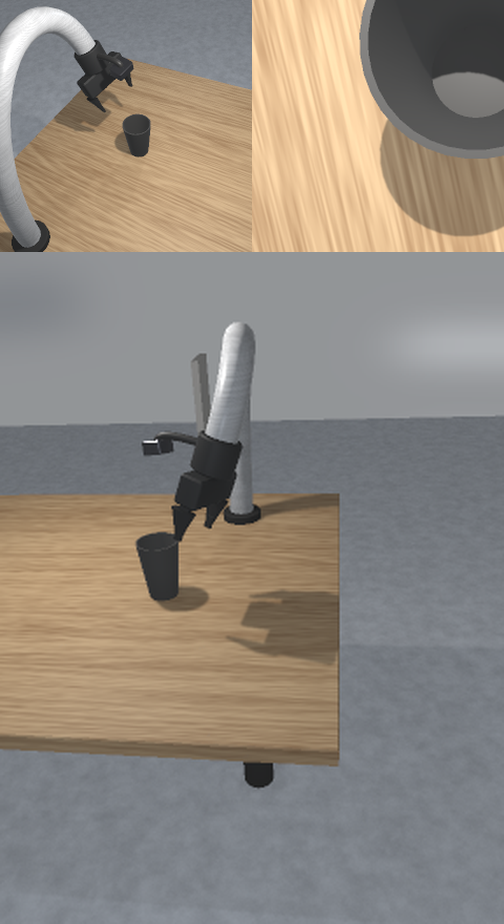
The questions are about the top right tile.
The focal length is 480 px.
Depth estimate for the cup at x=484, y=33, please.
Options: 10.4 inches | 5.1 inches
10.4 inches
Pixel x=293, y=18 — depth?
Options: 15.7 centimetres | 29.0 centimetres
29.0 centimetres
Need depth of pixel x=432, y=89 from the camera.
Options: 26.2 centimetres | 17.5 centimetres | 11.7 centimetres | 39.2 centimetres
26.2 centimetres
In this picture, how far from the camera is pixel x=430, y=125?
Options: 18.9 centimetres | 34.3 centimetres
18.9 centimetres
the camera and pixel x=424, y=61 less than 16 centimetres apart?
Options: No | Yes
No
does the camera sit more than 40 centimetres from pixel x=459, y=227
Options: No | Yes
No
